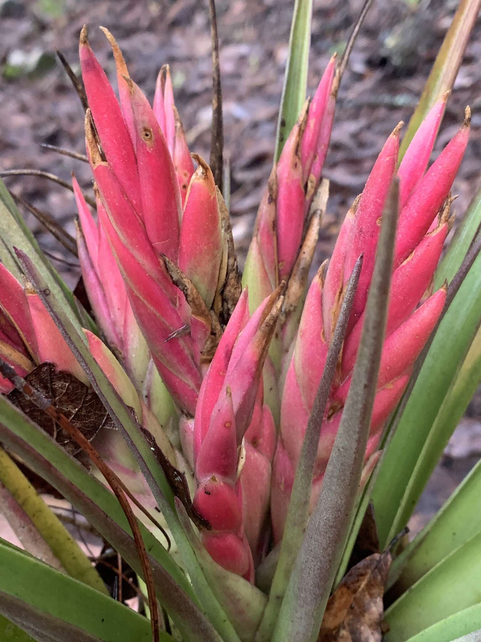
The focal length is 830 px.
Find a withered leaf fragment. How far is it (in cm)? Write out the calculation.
Position in the image: (64, 404)
Edge pixels: (25, 378), (114, 427)
Size in pixels = sqrt((114 - 25)**2 + (427 - 378)**2) = 102 px
True size ~ 3.3 cm
Distance from the camera = focal length * true size / size in pixels = 830 * 3.3 / 102 = 26.9 cm
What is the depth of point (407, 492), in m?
0.354
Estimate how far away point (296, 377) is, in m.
0.271
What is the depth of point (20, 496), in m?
0.300
